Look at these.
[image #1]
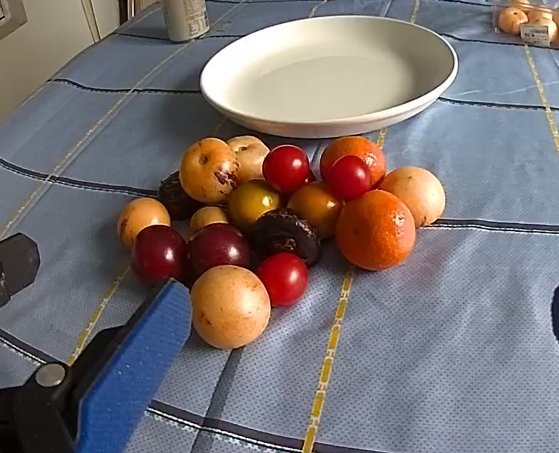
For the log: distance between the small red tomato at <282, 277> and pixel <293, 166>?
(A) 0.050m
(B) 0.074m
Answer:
B
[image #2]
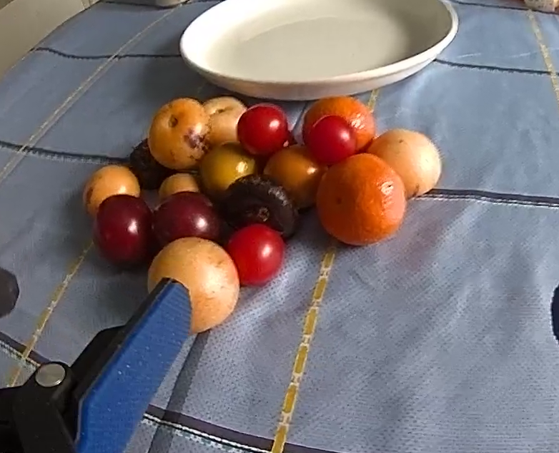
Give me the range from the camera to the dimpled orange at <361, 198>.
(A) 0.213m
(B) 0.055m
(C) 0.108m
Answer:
A
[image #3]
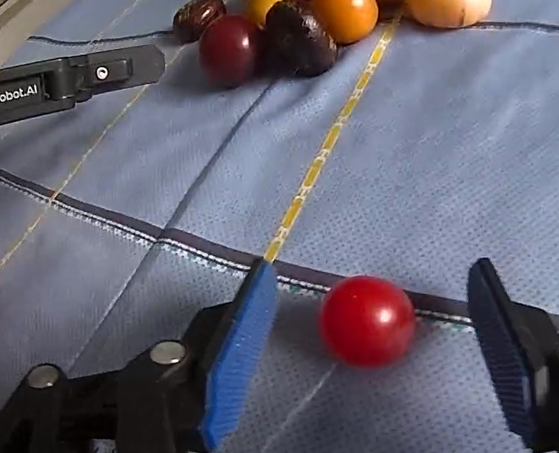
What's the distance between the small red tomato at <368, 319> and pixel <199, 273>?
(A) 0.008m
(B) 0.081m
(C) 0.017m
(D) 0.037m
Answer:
B
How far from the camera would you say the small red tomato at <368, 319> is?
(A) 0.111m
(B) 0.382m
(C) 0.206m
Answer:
A
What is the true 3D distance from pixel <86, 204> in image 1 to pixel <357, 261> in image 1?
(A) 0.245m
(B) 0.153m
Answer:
A
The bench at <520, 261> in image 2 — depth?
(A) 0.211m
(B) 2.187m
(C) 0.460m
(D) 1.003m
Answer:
A
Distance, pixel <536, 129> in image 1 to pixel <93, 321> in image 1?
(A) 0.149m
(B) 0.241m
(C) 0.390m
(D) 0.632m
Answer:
C
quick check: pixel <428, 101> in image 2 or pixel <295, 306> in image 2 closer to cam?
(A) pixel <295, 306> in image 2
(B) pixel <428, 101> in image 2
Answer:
A
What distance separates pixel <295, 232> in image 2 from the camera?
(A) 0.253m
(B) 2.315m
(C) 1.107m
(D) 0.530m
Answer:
A
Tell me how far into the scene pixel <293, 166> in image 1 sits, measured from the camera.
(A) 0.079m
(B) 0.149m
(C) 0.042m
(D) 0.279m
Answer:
D
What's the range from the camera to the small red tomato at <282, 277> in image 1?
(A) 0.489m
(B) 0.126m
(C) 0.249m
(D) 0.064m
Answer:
C
